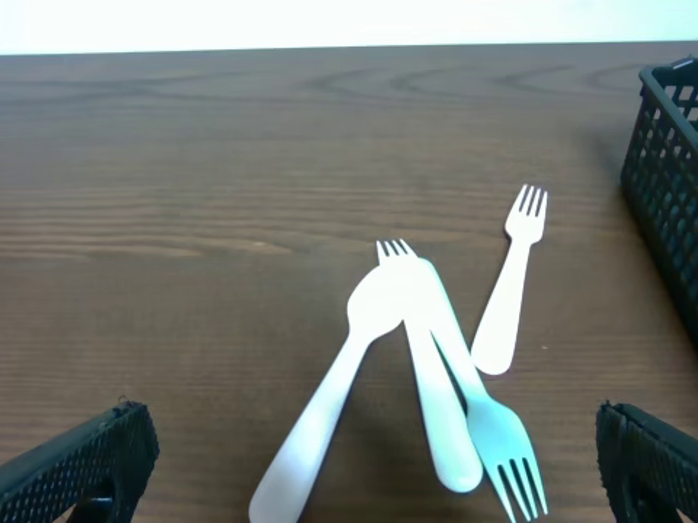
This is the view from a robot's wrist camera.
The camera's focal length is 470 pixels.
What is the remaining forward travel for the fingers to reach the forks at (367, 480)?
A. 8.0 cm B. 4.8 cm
A
